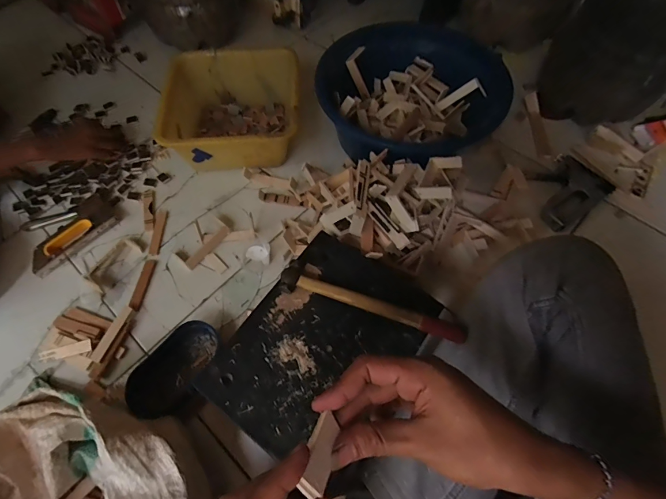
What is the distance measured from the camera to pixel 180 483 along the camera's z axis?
41.7cm

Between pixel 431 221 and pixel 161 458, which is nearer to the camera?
pixel 161 458

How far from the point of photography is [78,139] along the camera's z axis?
67.6 cm

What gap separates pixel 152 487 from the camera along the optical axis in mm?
417

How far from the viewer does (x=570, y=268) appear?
42.7 centimetres

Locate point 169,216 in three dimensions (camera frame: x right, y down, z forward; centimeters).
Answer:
(-32.4, -6.4, 71.0)

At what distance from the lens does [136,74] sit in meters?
0.882

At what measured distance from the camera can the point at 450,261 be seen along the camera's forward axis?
0.694 meters

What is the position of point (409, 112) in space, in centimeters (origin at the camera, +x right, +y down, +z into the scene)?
(14.1, -25.7, 71.6)

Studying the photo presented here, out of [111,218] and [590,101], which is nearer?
[111,218]

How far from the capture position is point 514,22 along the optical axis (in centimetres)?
85.4

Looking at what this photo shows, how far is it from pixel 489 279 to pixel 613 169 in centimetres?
52.9

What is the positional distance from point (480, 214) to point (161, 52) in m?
0.860

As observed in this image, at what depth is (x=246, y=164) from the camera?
748 mm

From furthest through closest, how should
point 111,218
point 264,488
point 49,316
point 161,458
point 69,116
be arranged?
point 69,116 → point 111,218 → point 49,316 → point 161,458 → point 264,488

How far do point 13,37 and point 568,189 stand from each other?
1473 millimetres

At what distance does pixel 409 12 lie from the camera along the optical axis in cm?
98.3

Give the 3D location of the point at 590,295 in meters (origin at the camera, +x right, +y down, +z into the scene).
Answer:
(0.270, 0.049, 0.422)

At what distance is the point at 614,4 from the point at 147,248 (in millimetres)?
869

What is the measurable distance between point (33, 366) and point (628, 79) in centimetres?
113.3

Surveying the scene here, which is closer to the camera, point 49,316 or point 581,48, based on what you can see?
point 49,316

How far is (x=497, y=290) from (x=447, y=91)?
0.503 meters

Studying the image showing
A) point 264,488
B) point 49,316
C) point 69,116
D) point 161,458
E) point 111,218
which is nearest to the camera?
point 264,488
